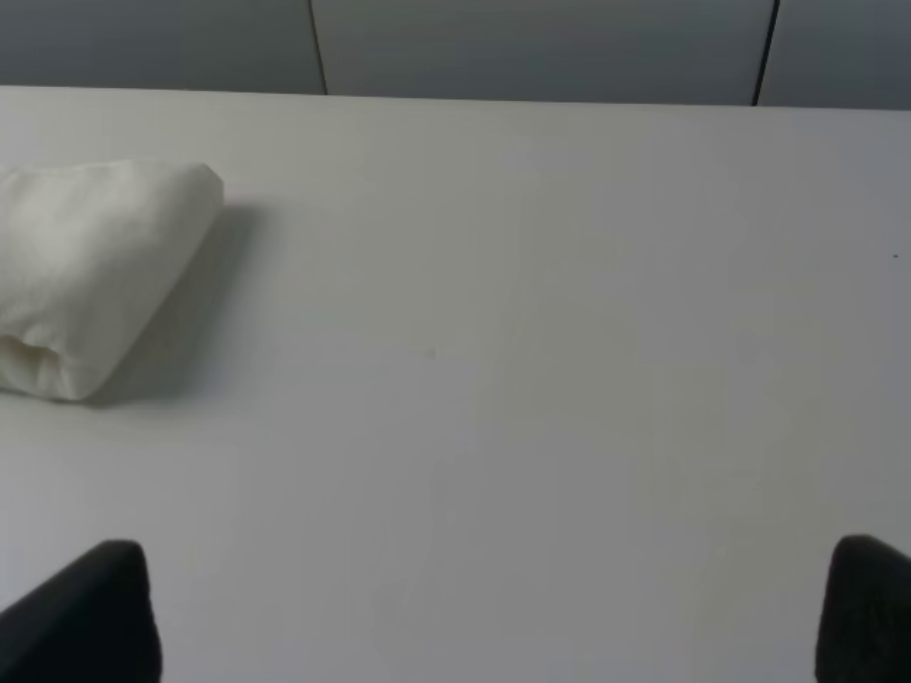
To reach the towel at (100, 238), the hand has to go left.
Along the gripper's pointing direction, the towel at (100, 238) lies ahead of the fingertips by 14.9in.
